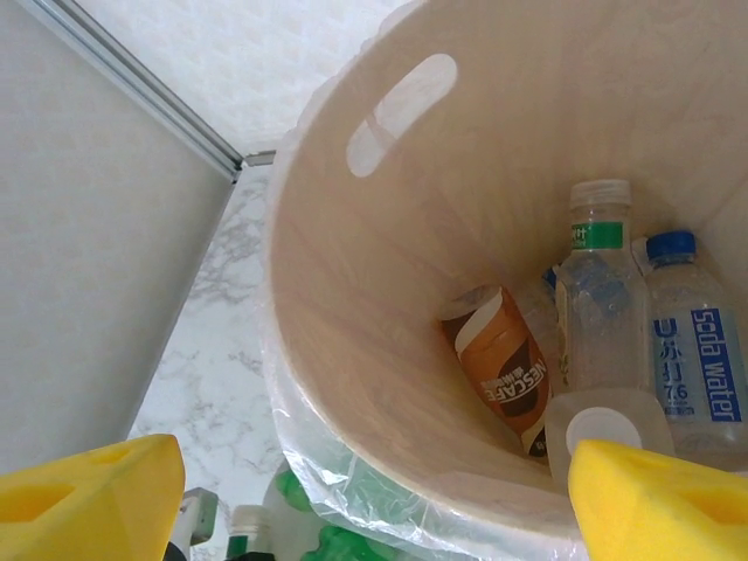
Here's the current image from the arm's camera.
In this image, the depth of the blue-capped bottle at (699, 368) is roughly 0.310 metres.
In the photo, the bin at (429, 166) is found to the right of the gripper.
Along the camera's viewing axis, the bin is 0.309 metres out.
